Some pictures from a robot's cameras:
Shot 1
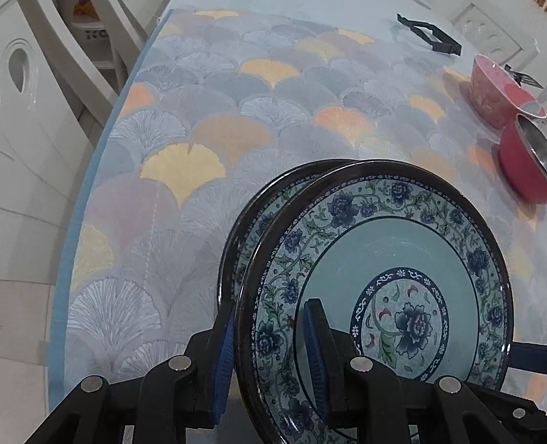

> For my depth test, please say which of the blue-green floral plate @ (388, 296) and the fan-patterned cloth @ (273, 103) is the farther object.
Farther: the fan-patterned cloth
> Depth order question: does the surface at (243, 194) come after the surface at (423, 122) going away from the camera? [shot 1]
no
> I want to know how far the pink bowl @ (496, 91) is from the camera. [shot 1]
Somewhere near 287 mm.
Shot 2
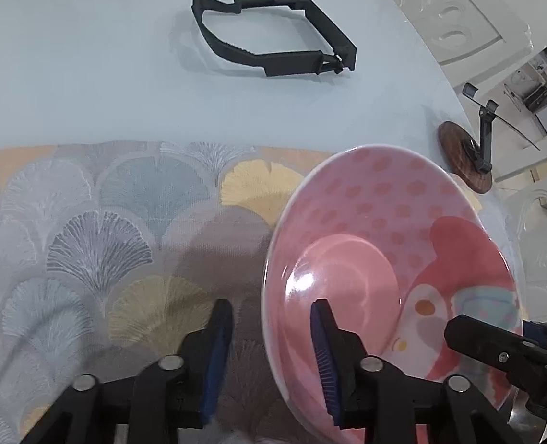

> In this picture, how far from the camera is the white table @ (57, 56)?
Looks like 159 mm.
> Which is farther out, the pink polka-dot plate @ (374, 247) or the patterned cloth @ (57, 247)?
That would be the pink polka-dot plate.
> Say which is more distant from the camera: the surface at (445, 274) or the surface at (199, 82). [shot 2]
The more distant is the surface at (199, 82).
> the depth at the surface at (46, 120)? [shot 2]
143 mm, roughly.
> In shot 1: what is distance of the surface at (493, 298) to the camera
147 mm or so.
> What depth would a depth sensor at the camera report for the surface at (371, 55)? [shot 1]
Roughly 329 mm from the viewpoint.
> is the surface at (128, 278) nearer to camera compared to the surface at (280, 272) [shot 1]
no
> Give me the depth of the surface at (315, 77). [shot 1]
I'd say 271 mm.
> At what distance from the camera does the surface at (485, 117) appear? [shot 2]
246 mm, roughly.
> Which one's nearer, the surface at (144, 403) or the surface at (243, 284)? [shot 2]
That's the surface at (144, 403).
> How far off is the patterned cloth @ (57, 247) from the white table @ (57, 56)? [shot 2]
Roughly 164 mm.
